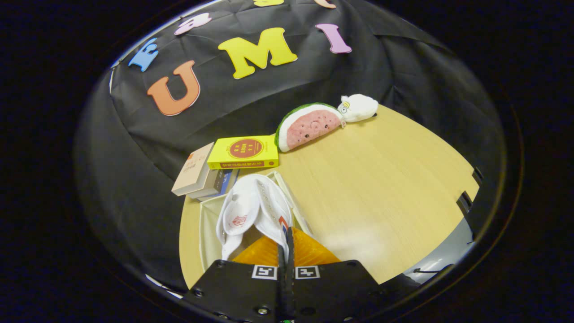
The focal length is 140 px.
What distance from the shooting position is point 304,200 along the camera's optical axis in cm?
38.2

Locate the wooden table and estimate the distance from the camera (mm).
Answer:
(385,188), 317 mm

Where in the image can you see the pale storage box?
(206, 224)

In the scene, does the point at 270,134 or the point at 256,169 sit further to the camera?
the point at 270,134

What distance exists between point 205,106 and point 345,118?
0.686 metres

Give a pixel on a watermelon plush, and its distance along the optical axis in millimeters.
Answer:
[309,126], 510 millimeters

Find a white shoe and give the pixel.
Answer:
(251, 204)

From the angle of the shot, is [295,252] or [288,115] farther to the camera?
[288,115]

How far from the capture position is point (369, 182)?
13.81 inches

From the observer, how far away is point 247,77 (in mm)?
567

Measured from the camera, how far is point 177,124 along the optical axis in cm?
57.6

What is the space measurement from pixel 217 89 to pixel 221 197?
2.055 ft

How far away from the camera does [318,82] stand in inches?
26.49

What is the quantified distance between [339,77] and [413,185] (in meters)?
0.769

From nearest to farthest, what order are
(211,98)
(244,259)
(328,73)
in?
(244,259), (211,98), (328,73)

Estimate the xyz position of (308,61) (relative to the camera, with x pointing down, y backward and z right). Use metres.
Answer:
(-0.628, -0.576, 0.094)

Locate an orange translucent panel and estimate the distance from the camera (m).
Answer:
[314, 252], 0.087 m

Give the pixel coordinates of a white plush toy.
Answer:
[359, 108]

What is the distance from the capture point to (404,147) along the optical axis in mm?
389

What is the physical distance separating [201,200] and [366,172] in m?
0.621

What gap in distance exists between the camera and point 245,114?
68.5 centimetres

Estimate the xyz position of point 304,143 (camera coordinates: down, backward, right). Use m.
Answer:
(-0.099, -0.599, 0.055)

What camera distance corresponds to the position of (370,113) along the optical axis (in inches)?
20.50
